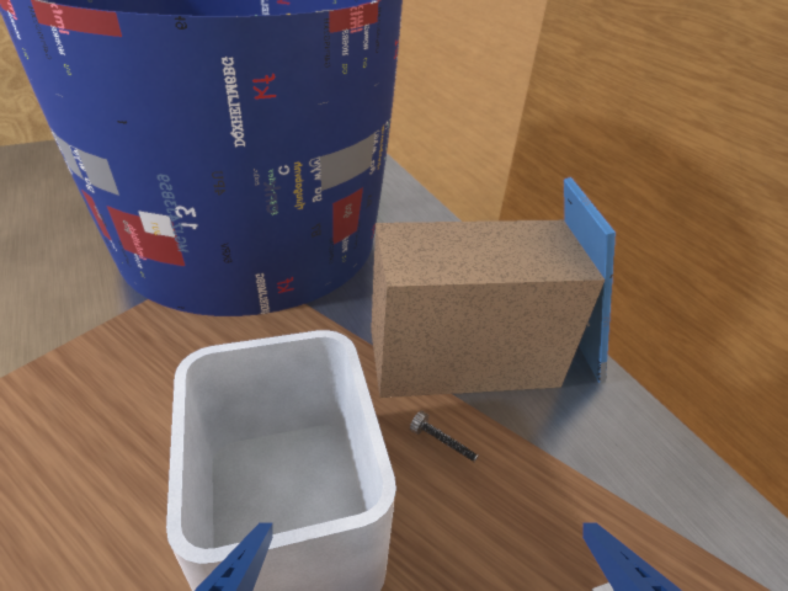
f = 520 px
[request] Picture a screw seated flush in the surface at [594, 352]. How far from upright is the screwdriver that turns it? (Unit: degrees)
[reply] about 73 deg
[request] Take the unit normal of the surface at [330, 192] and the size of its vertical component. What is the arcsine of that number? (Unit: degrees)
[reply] about 4 deg
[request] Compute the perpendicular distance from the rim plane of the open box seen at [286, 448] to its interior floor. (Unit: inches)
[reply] about 2.5 in
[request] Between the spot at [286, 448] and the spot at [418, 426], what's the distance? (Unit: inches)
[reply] about 2.6 in
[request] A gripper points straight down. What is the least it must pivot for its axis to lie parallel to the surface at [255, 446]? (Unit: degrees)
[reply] about 90 deg
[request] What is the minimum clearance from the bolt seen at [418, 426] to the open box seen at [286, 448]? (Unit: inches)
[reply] about 1.1 in
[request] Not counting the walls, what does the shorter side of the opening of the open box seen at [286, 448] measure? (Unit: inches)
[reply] about 2.6 in
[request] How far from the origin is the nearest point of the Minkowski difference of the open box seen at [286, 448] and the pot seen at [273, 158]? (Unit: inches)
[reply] about 3.4 in
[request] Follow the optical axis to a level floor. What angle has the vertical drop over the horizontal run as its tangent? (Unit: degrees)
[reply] about 40 deg
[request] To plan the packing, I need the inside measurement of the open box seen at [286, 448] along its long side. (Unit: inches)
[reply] about 3.3 in
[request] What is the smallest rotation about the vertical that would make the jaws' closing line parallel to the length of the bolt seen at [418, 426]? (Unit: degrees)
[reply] about 36 deg
